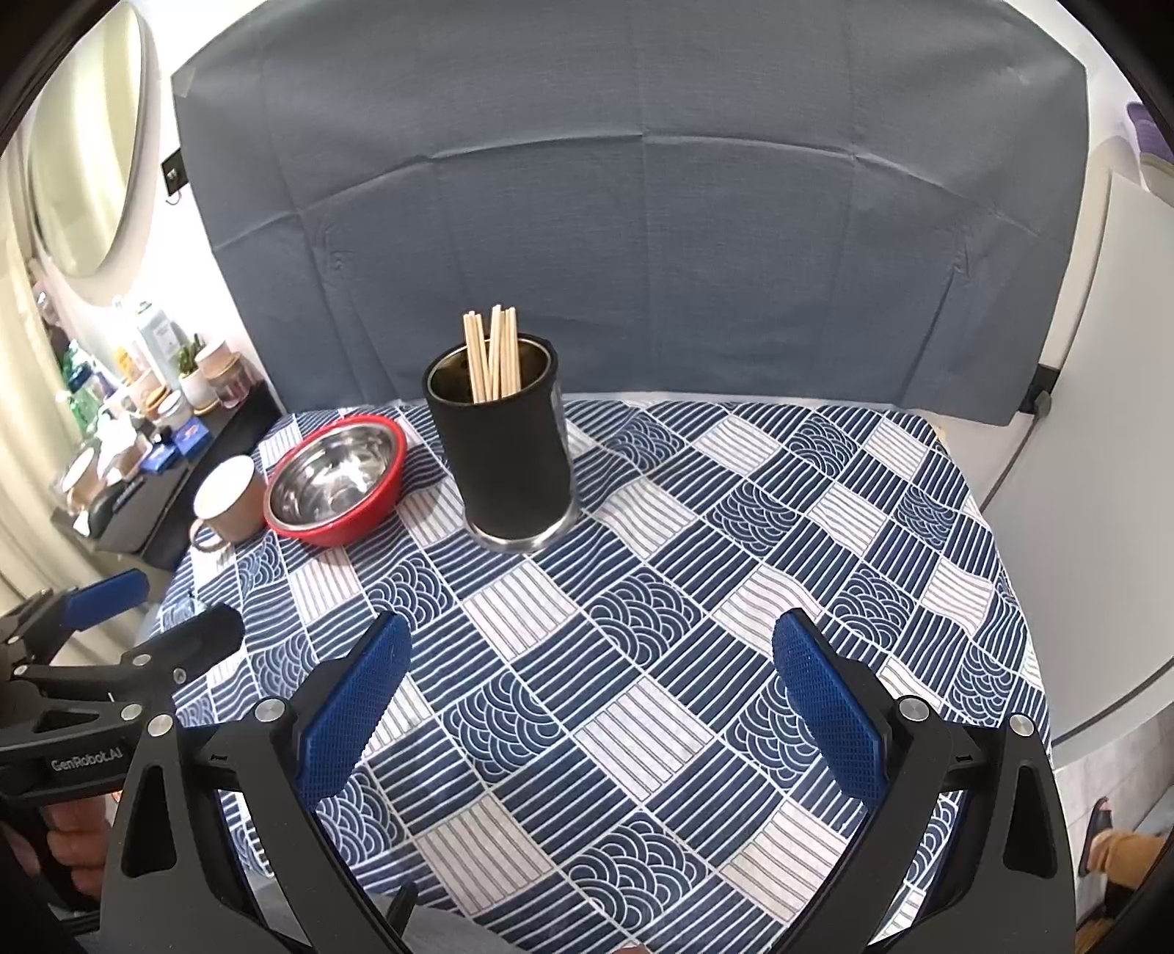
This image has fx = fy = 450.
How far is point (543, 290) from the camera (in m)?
0.456
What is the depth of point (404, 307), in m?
0.481
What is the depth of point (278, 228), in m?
0.393
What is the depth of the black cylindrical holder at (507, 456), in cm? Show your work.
Real size ≈ 10.2 cm
Edges: (445, 459), (567, 434)
Apparent size = sqrt((567 - 445)^2 + (459 - 434)^2) = 125 px
Depth = focal length * real size / apparent size = 450 * 10.2 / 125 = 36.7 cm
